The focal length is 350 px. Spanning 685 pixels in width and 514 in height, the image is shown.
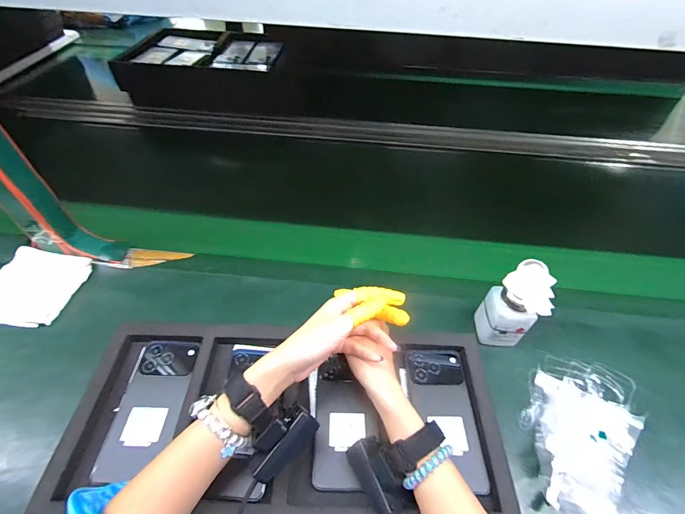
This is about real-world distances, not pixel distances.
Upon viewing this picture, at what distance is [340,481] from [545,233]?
0.982 meters

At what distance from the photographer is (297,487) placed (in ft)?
1.233

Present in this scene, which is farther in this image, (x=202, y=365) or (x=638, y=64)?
(x=638, y=64)

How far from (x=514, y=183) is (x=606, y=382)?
0.763 m

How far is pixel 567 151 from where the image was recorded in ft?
3.304

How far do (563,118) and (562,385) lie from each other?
4.937 ft

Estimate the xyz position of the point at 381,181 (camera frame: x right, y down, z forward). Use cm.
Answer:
(13.1, -25.5, 117.2)

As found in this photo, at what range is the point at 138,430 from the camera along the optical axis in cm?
39.2

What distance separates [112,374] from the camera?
1.401ft

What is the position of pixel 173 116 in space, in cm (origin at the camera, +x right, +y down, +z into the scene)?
(-50.1, -41.7, 102.5)

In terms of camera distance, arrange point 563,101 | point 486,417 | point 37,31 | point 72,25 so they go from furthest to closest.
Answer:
point 563,101
point 72,25
point 37,31
point 486,417

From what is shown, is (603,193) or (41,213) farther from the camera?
(603,193)

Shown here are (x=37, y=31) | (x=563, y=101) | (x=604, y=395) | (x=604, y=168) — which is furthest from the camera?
(x=563, y=101)

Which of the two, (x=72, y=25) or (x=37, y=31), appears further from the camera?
(x=72, y=25)

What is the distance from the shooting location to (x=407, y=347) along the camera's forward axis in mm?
474

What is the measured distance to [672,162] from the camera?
0.851 m

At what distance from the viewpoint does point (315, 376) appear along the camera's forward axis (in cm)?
45.0

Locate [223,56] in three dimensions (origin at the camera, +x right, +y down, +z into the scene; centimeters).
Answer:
(-33.3, -56.2, 96.7)

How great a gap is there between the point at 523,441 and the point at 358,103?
1.459m

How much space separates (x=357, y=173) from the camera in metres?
1.152

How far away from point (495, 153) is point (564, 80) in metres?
0.720

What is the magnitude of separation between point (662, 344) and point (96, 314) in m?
0.876

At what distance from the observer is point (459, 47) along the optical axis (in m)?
1.473
